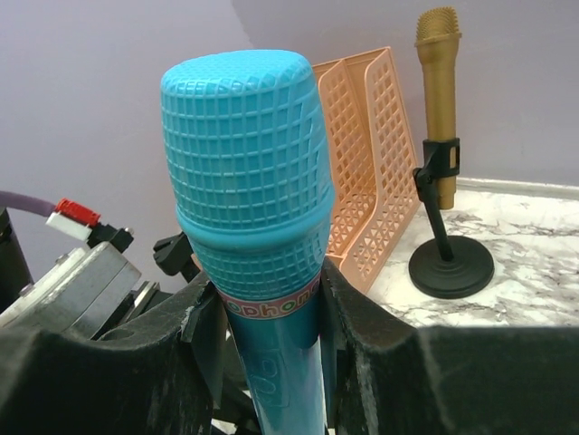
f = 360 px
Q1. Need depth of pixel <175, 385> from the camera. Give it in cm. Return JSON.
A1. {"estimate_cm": 6.8}

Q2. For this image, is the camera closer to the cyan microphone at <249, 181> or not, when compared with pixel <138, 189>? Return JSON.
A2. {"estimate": true}

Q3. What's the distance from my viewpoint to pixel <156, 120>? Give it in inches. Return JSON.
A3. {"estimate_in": 26.6}

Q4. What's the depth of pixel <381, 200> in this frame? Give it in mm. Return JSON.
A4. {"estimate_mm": 544}

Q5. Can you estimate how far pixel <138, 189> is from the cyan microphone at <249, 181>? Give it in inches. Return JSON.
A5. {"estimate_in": 25.9}

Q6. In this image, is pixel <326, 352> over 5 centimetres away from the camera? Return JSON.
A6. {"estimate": true}

